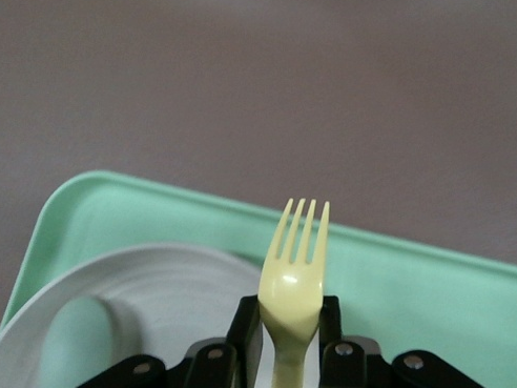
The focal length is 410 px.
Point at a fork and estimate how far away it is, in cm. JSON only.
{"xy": [293, 280], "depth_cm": 15.4}
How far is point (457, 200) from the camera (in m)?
0.216
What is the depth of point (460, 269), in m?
0.207
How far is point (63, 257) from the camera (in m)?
0.231
